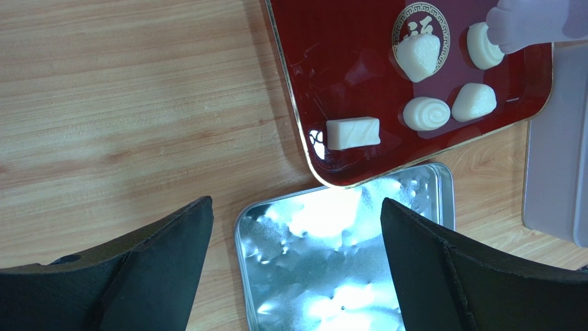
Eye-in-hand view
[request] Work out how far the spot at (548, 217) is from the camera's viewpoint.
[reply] Roughly 28.0 centimeters.
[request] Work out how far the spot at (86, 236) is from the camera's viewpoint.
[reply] Roughly 17.7 centimeters.
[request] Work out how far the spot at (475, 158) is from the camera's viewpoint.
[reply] Roughly 27.1 centimeters.
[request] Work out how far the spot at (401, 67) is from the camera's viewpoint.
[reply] Roughly 22.6 centimeters.
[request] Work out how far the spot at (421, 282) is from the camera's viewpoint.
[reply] Roughly 10.0 centimeters.
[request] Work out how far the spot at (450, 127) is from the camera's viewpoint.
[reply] Roughly 25.0 centimeters.
